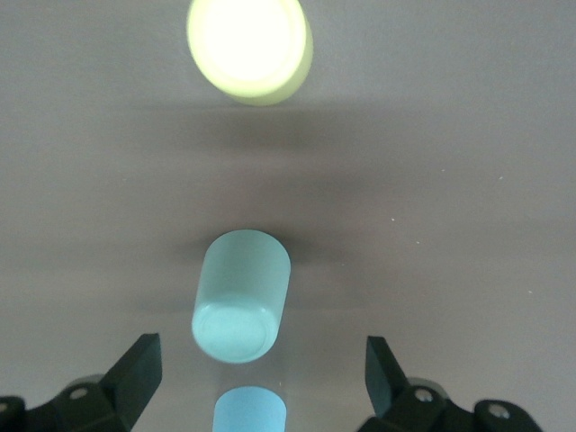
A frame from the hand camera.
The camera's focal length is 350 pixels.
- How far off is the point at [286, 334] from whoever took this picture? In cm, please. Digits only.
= 33.0
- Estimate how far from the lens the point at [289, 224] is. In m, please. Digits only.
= 0.288
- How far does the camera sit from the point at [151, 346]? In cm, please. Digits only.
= 13.9
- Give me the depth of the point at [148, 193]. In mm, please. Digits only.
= 276
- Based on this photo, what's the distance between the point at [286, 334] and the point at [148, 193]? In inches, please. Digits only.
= 7.0
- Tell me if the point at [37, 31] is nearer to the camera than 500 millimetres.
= Yes.
